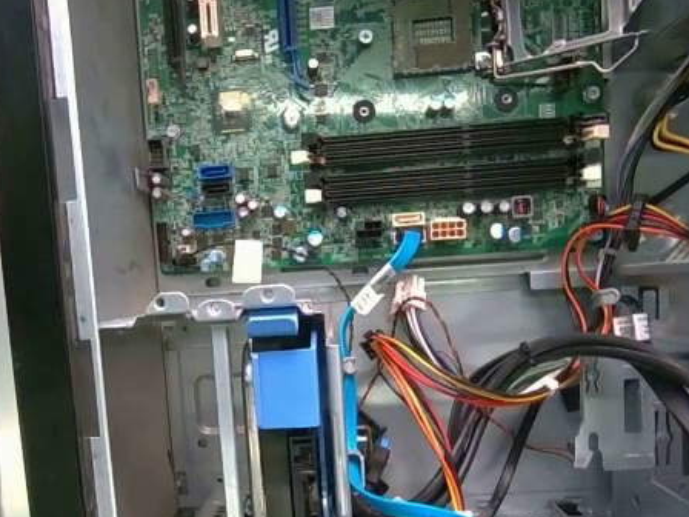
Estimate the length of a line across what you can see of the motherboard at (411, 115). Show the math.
Real span ≈ 25.0 cm
Edge pixels: (146, 121), (603, 111)
Span in the image = √((603 − 146)² + (121 − 111)²) = 457 px
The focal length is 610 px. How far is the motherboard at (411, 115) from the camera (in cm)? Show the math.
Distance = focal length × real span / span in the image = 610 × 25.0 / 457 = 33.4 cm
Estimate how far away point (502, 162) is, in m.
0.325
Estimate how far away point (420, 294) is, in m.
0.339
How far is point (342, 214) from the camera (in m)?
0.334
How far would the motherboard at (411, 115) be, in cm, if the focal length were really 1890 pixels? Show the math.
Distance = focal length × real span / span in the image = 1890 × 25.0 / 457 = 103.4 cm
